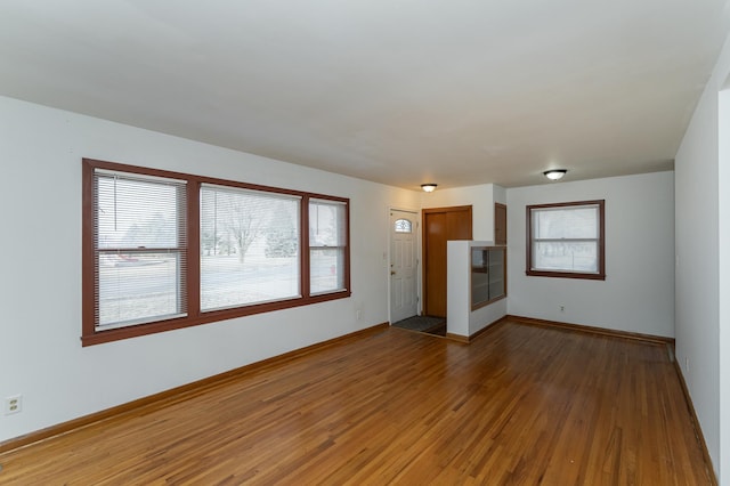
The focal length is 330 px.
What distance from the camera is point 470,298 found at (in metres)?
5.11

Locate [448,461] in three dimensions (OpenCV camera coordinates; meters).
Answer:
(0.58, 1.52, 2.30)

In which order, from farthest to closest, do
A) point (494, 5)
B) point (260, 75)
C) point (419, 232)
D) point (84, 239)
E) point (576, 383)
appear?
point (419, 232), point (576, 383), point (84, 239), point (260, 75), point (494, 5)

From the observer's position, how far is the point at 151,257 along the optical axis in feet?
10.5

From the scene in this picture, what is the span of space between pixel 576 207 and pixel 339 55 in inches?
212

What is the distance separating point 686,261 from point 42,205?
5739 mm

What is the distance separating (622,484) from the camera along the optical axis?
208 centimetres

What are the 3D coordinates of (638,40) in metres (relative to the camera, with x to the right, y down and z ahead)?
(1.46, -1.08, 1.77)

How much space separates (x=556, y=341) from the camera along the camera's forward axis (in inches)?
199

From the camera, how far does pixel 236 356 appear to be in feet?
12.4

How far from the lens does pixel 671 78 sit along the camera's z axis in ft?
7.18

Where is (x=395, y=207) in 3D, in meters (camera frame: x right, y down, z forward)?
(0.56, -0.66, 6.12)

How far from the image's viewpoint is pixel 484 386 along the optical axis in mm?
3510

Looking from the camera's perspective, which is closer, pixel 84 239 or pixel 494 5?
pixel 494 5

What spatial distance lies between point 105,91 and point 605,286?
680 cm

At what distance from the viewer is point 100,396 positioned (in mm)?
2852

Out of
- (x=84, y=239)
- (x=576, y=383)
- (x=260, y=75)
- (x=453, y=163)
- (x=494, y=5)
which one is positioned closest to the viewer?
(x=494, y=5)

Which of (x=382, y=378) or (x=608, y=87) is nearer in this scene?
(x=608, y=87)

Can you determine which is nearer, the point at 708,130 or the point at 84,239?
the point at 708,130

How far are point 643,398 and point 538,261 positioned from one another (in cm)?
319

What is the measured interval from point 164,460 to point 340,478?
49.8 inches

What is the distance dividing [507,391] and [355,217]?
3198 mm

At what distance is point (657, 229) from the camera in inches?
197
